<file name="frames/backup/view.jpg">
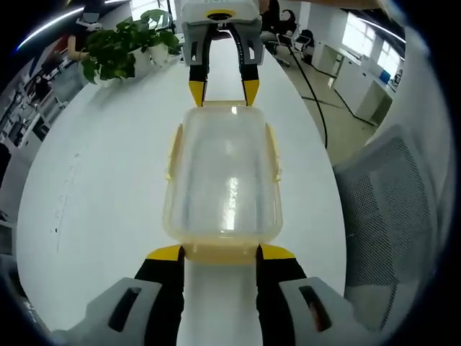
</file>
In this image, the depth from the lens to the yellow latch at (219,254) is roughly eleven centimetres.
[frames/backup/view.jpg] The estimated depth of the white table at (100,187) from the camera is twenty-two centimetres.
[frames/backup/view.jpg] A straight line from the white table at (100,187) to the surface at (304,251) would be thirty-six centimetres long.
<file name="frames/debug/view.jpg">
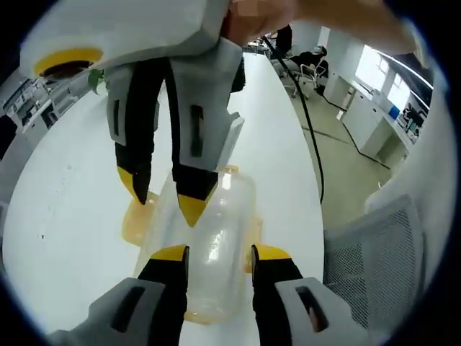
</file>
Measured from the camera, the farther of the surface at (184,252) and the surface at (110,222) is the surface at (110,222).
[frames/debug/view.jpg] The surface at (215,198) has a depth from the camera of twenty-four centimetres.
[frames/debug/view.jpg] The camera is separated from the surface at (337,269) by eighteen centimetres.
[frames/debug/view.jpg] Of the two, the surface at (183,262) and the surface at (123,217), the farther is the surface at (123,217).
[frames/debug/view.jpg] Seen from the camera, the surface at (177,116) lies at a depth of seven centimetres.
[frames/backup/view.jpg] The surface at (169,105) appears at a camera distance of thirty-two centimetres.
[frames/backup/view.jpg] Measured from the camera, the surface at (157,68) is forty-four centimetres away.
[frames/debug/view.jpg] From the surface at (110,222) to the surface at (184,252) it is twenty centimetres.
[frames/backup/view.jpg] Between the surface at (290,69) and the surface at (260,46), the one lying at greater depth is the surface at (290,69).
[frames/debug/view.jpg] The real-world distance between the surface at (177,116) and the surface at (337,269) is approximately thirty-one centimetres.
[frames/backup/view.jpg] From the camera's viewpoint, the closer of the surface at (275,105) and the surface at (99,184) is the surface at (99,184).
